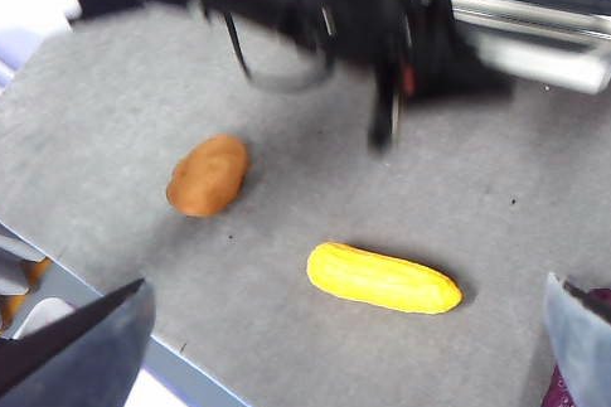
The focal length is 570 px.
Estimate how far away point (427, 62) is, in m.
0.34
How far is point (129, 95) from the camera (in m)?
0.75
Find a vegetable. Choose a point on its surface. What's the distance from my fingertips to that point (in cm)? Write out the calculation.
Where the fingertips would meet: pixel (357, 291), depth ~ 13.4 cm
Vegetable: pixel (352, 272), depth ~ 46.4 cm
Forward = object depth - fingertip depth = 46.4 - 13.4 = 33.0 cm
Right of the fingertips ~ -0.5 cm
Down from the fingertips ~ 4.8 cm
Distance = sqrt(forward**2 + right**2 + down**2) = sqrt(33.0**2 + (-0.5)**2 + 4.8**2) = 33.4 cm
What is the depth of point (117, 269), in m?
0.62
